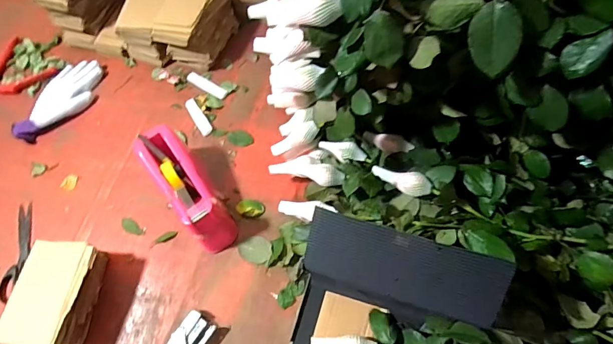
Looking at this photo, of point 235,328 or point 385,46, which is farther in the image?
point 235,328

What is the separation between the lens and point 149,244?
0.643 meters

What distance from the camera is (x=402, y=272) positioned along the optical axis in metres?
0.413

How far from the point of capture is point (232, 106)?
0.756 metres

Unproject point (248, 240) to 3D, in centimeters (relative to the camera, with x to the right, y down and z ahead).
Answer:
(-9.5, 11.3, 63.3)

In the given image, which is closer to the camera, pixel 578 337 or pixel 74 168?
pixel 578 337

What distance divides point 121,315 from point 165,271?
0.088 m

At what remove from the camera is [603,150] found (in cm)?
48.2

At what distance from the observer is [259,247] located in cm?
62.5

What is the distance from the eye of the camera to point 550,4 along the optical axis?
0.383 metres

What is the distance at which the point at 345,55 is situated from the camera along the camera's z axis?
42.0 cm

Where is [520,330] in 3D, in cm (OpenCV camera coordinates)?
(30.3, 22.4, 54.7)

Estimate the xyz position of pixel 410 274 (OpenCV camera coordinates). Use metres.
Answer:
(0.110, 0.109, 0.411)

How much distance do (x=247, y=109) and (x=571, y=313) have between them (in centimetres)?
60.3

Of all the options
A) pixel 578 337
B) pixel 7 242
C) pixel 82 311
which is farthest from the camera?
pixel 7 242

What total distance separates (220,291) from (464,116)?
0.437 metres

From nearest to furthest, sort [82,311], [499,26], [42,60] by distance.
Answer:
[499,26], [82,311], [42,60]

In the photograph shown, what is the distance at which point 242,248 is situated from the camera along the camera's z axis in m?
0.626

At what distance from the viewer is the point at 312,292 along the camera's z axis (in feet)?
1.859

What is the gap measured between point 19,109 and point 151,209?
37.7 cm

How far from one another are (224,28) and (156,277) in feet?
1.658

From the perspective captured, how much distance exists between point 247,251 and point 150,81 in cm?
42.8

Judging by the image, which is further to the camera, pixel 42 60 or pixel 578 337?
pixel 42 60
